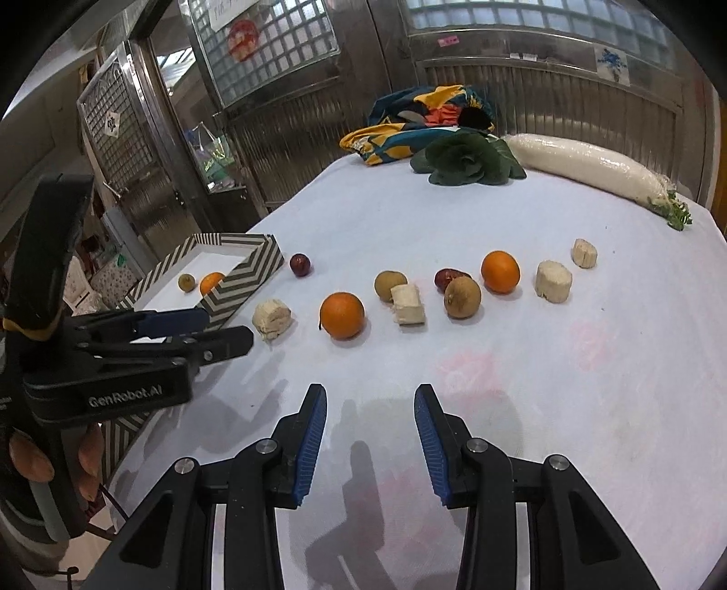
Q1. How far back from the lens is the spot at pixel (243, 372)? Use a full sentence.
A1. In camera coordinates, the spot at pixel (243, 372) has a depth of 20.5 cm.

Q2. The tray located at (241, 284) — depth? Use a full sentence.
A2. The distance from the camera to the tray located at (241, 284) is 25.7 cm.

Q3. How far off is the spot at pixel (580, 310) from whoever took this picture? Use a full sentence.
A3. The range from the camera to the spot at pixel (580, 310) is 16.8 cm.

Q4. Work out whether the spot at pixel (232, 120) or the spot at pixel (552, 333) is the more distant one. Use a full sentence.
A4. Comparing the spot at pixel (232, 120) with the spot at pixel (552, 333), the object at greater depth is the spot at pixel (232, 120).

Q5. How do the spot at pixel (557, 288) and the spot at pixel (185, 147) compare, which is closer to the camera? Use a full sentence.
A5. Of the spot at pixel (185, 147) and the spot at pixel (557, 288), the one nearer the lens is the spot at pixel (557, 288).

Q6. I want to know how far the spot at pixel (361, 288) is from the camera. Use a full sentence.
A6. The z-distance from the camera to the spot at pixel (361, 288) is 23.9 cm.

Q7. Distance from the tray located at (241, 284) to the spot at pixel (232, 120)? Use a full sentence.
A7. The distance of the spot at pixel (232, 120) from the tray located at (241, 284) is about 106.7 cm.

